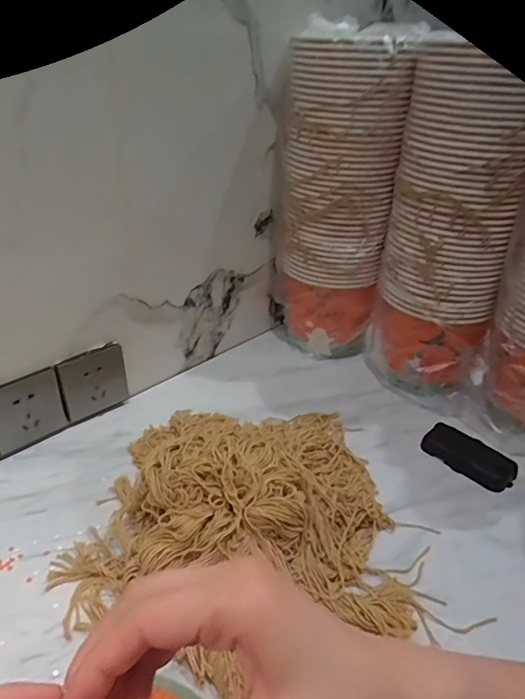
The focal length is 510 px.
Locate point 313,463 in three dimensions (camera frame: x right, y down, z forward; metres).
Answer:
(0.055, 0.123, 0.550)

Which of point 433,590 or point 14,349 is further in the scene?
point 14,349

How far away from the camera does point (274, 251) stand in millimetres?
793

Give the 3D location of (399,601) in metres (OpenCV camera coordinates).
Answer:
(0.123, 0.227, 0.462)

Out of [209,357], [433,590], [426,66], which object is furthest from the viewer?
[209,357]

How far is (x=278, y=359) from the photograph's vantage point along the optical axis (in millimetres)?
803

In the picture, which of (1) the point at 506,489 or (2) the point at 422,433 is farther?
(2) the point at 422,433

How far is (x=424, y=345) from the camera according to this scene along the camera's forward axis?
685 millimetres

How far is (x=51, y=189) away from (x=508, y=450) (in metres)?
0.612

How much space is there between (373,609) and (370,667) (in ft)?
0.821

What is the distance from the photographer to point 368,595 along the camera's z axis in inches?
18.12

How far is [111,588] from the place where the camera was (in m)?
0.465

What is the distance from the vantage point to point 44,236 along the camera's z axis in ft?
1.804

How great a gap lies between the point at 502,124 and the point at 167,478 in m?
0.533

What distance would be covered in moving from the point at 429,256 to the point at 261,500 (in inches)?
14.33

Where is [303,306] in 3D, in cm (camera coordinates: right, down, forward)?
(6.3, -6.6, 78.7)

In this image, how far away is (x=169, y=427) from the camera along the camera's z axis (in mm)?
643

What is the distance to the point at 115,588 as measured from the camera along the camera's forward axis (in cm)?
46.6

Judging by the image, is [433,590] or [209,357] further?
[209,357]

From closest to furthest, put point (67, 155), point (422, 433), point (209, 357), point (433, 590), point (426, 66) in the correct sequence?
point (433, 590), point (67, 155), point (426, 66), point (422, 433), point (209, 357)

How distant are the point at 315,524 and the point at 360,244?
14.94 inches

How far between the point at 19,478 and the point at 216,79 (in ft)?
1.740

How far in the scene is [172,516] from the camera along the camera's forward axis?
472mm
